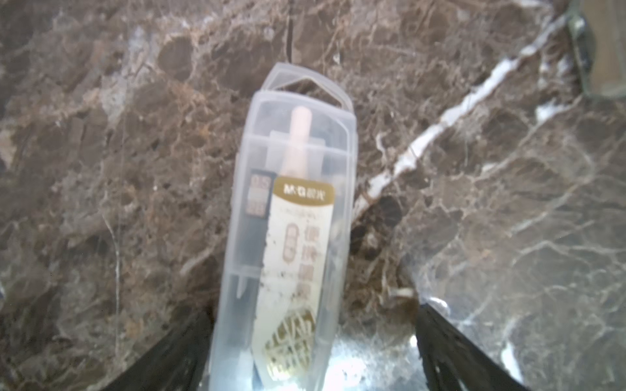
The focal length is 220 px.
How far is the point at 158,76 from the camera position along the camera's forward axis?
94 millimetres

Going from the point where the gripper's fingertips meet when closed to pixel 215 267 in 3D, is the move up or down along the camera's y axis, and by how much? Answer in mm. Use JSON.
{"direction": "up", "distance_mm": 20}

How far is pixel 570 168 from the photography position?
3.71 inches

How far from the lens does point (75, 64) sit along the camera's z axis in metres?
0.09

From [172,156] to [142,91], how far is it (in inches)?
1.12

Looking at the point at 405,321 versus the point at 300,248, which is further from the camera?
the point at 405,321

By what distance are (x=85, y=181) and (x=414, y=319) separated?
155 millimetres

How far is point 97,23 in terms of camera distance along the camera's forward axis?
93 mm

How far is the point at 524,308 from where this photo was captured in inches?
3.82

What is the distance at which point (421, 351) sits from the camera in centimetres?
9.1

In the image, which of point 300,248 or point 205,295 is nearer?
point 300,248

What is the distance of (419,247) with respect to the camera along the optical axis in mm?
96

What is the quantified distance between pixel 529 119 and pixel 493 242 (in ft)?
0.17

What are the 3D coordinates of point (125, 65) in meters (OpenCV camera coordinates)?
(-0.080, -0.051, 0.094)

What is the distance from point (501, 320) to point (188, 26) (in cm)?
18.1

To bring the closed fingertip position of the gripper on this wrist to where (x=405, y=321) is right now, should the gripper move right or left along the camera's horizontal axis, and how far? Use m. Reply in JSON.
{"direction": "right", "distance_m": 0.041}

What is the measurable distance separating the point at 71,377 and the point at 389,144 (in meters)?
0.17

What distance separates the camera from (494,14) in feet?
0.30

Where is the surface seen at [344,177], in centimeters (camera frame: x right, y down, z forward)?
(1.4, -0.7, 9.3)

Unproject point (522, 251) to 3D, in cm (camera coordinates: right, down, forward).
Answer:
(9.2, 2.3, 9.6)

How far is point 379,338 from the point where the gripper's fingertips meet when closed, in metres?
0.03

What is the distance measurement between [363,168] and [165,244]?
0.09 metres

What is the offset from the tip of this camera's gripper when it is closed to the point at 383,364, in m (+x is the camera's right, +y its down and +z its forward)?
(0.032, 0.021, 0.003)

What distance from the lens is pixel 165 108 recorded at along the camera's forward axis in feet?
0.31
